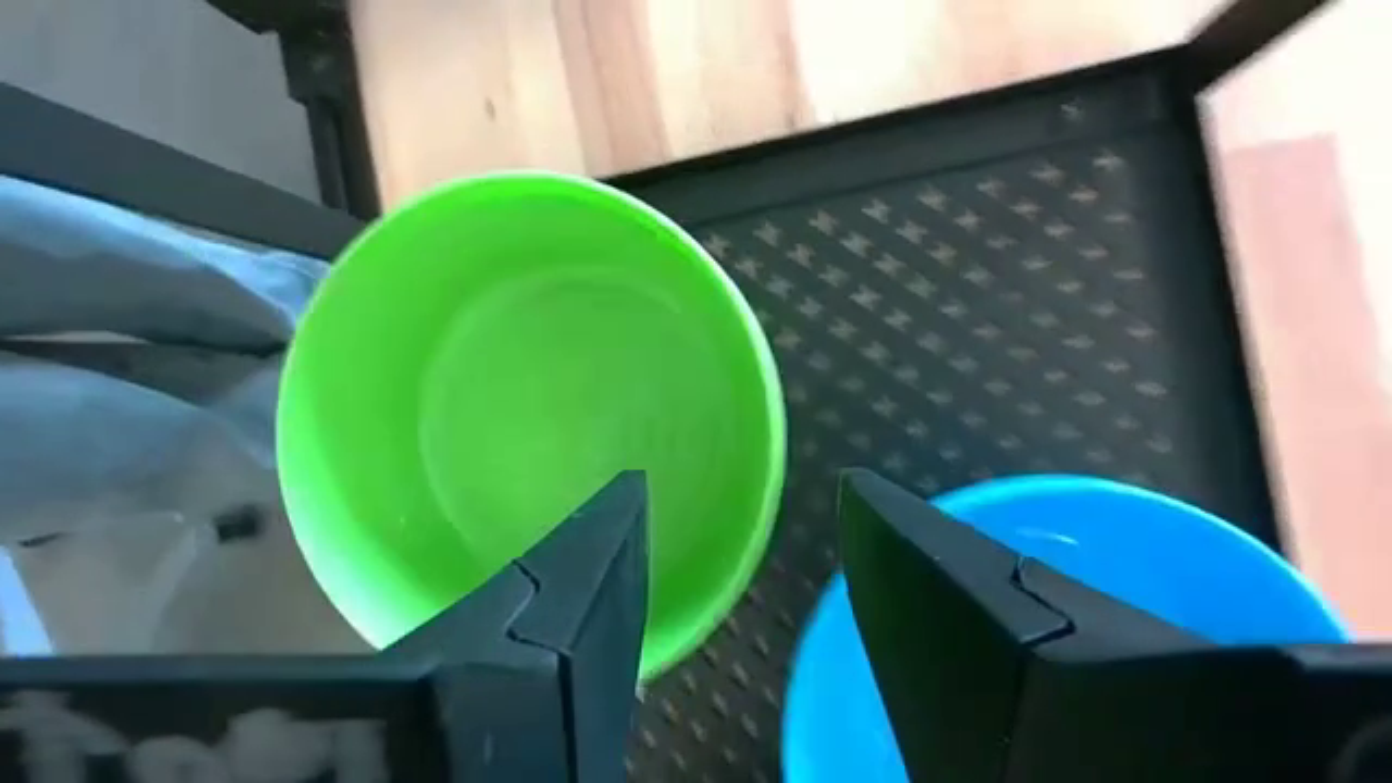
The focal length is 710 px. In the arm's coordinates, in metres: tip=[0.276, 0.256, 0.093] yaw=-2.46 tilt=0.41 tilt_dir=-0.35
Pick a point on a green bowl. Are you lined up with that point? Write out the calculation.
Green bowl: pixel (529, 351)
Spot straight below the gripper: (789, 469)
Gap right in the image ≈ -0.078 m
Gap up in the image ≈ 0.029 m
Image right, in the arm's axes = (cos(yaw), sin(yaw)) = (cos(-2.46), sin(-2.46)) = (-0.777, -0.630)
Image up, in the arm's axes = (-sin(yaw), cos(yaw)) = (0.630, -0.777)
Move = gap right × image right + gap up × image up = -0.078 × (-0.777, -0.630) + 0.029 × (0.630, -0.777) = (0.079, 0.027) m
Target = tip + move = (0.276, 0.256) + (0.079, 0.027) = (0.355, 0.283) m
Distance to move = √(0.079² + 0.027²) = 0.083 m
Lined up (within 0.02 m)? 0.083 ≥ 0.02, so no
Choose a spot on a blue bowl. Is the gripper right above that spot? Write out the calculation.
Blue bowl: pixel (1127, 540)
Spot straight below the gripper: (789, 469)
Gap right in the image ≈ 0.075 m
Gap up in the image ≈ -0.016 m
Image right, in the arm's axes = (cos(yaw), sin(yaw)) = (cos(-2.46), sin(-2.46)) = (-0.777, -0.630)
Image up, in the arm's axes = (-sin(yaw), cos(yaw)) = (0.630, -0.777)
Move = gap right × image right + gap up × image up = 0.075 × (-0.777, -0.630) + (-0.016) × (0.630, -0.777) = (-0.068, -0.035) m
Target = tip + move = (0.276, 0.256) + (-0.068, -0.035) = (0.208, 0.221) m
Distance to move = √((-0.068)² + (-0.035)²) = 0.076 m
Lined up (within 0.02 m)? 0.076 ≥ 0.02, so no
